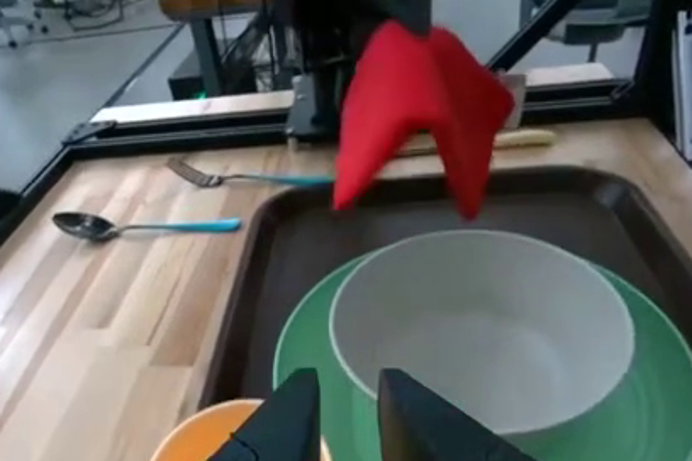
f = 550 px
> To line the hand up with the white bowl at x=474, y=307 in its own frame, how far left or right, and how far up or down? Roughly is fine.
You'd move 0.11 metres right and 0.08 metres down.
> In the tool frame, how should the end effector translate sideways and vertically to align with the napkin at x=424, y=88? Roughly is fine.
It's 0.07 metres right and 0.07 metres up.
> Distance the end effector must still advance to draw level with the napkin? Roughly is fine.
0.28 metres from the fingertips.
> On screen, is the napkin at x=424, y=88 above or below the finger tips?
In the photo, the napkin at x=424, y=88 is above the finger tips.
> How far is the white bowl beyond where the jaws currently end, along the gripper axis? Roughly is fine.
0.27 metres along the approach axis.
